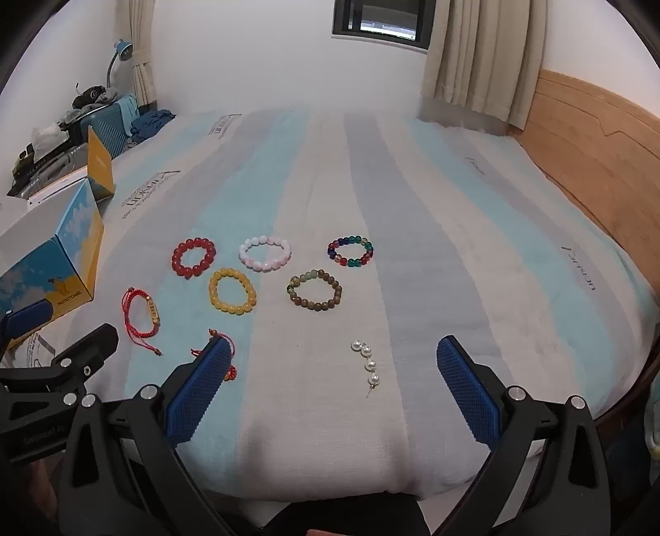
What's the camera depth reading for the point at [352, 332]?
1. 55.4 centimetres
2. 26.7 centimetres
2
What's the camera depth reading for the point at [321, 235]?
1. 8.2 centimetres
2. 38.4 centimetres
3. 13.7 centimetres
4. 22.9 centimetres
2
What's the camera depth reading for the point at [470, 269]?
1. 5.9 centimetres
2. 19.6 centimetres
3. 35.8 centimetres
4. 10.8 centimetres
3
What's the camera depth reading for the point at [205, 240]?
1. 5.1 centimetres
2. 18.3 centimetres
3. 9.7 centimetres
4. 34.5 centimetres
4
What's the camera depth reading for the point at [339, 325]?
1. 19.2 centimetres
2. 27.1 centimetres
3. 54.3 centimetres
4. 38.4 centimetres
2
What's the camera depth reading for the point at [215, 296]?
1. 14.3 centimetres
2. 54.9 centimetres
3. 28.1 centimetres
3
